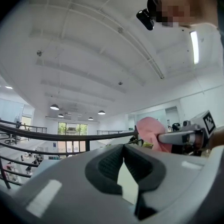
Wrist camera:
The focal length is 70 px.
(1) Relative to the camera, is point column 151, row 90 farther off than the cloth located at column 149, row 131?
Solution: yes
(2) What depth does the camera see point column 83, row 60 at?
Solution: approximately 2.42 metres
(3) Point column 133, row 51 vs point column 160, row 95: is the first one nearer the camera?
Solution: yes
(4) Depth to point column 89, row 88, please.
Solution: approximately 4.59 metres
(5) Point column 145, row 65 is how far from the camera?
Solution: approximately 2.39 metres
(6) Give the depth of point column 137, row 106 relative to the camera.
Solution: approximately 4.18 metres
(7) What's the as-the-crow-flies distance from the cloth located at column 149, row 131 to point column 151, row 90?
Solution: approximately 4.17 metres
